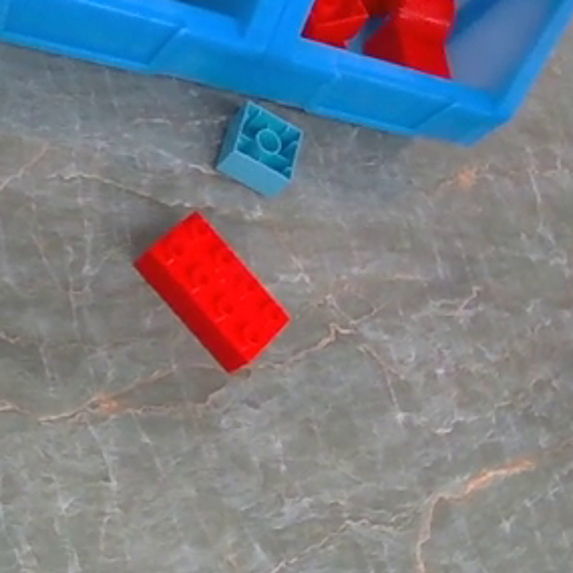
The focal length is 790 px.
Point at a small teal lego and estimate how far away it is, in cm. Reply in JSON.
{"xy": [258, 145], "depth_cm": 37.1}
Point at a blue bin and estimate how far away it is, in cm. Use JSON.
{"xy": [121, 7], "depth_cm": 31.5}
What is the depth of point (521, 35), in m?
0.40
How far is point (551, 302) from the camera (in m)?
0.47
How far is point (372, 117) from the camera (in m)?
0.41
